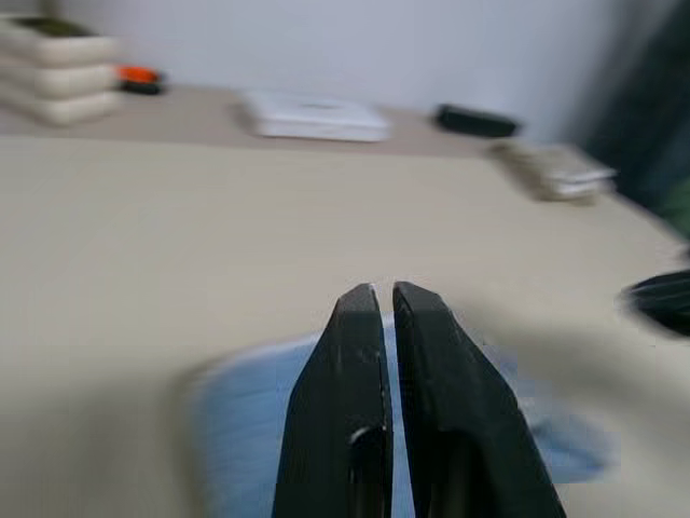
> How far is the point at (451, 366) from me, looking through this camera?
Roughly 2.6 in.
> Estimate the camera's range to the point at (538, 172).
About 23.0 in from the camera.
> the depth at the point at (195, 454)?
The depth is 7.4 in.
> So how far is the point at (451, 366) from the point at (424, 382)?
Best guess: 0.2 in.
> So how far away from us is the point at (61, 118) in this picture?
It's roughly 16.2 in from the lens.
